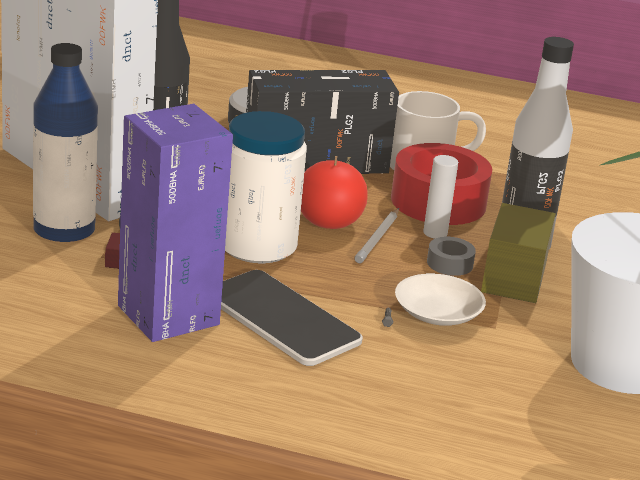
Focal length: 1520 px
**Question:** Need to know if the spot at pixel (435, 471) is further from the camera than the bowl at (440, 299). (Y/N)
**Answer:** N

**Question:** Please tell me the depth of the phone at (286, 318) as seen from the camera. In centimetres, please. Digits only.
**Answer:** 145

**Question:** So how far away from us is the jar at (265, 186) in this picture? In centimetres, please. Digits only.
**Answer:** 151

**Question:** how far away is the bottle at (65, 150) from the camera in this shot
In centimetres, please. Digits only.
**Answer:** 151

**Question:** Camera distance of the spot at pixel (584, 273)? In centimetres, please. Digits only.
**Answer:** 137

